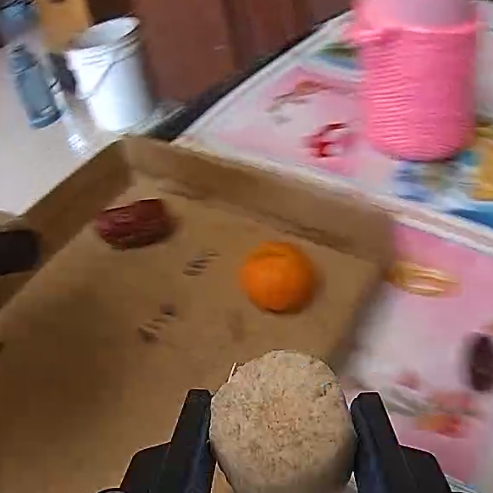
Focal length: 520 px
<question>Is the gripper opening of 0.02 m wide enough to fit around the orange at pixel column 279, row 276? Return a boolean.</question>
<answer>false</answer>
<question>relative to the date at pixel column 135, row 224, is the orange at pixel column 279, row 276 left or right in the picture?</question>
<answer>right</answer>
